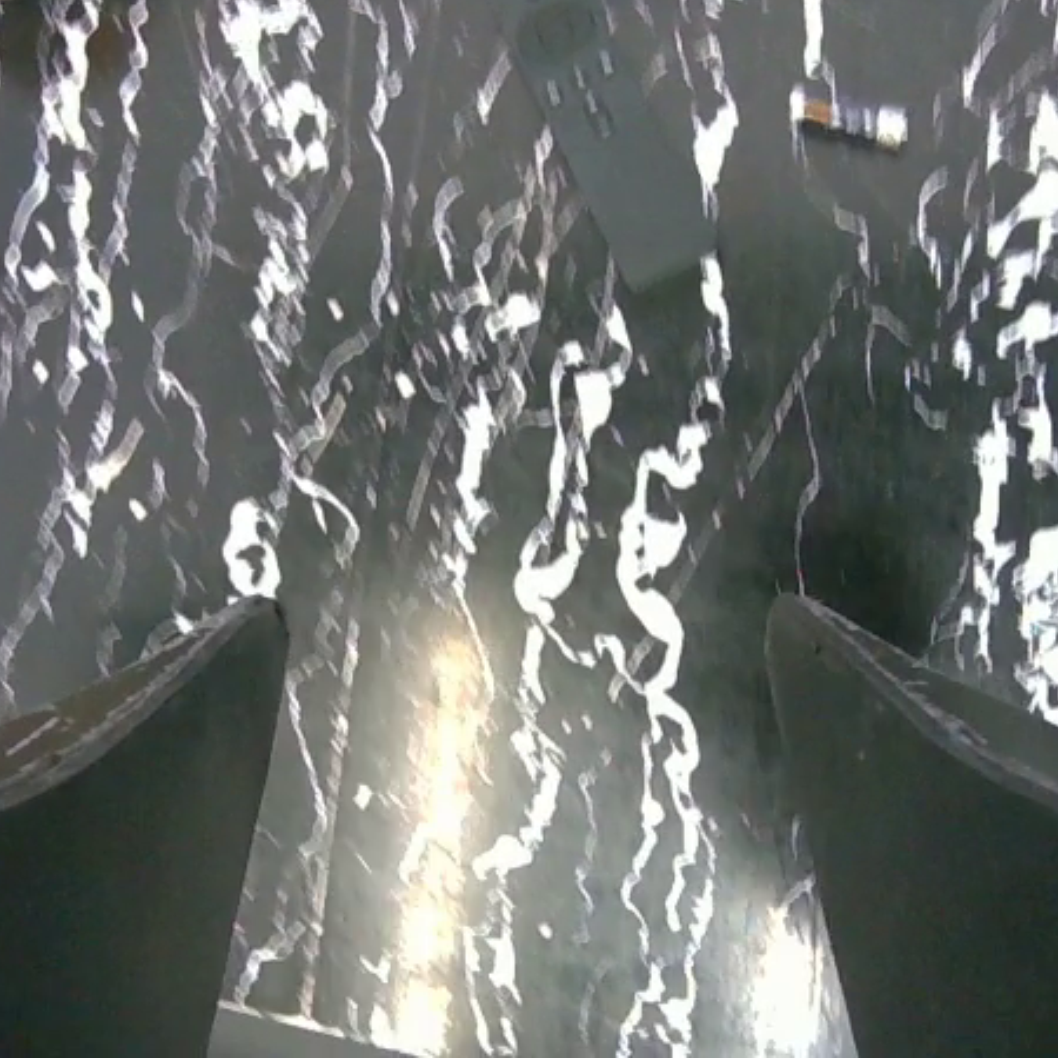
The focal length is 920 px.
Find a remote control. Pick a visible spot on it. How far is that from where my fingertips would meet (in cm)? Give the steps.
Where the fingertips would meet: pixel (529, 624), depth ≈ 14.9 cm
Remote control: pixel (643, 193), depth ≈ 36.4 cm
Forward = object depth − fingertip depth = 36.4 − 14.9 = 21.5 cm
Right of the fingertips ≈ 4.2 cm
Down from the fingertips ≈ -14.2 cm
Distance = √(forward² + right² + down²) = √(21.5² + 4.2² + (-14.2)²) = 26.1 cm
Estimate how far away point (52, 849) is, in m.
0.08
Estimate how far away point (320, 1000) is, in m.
0.36
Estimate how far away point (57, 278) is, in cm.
43.6
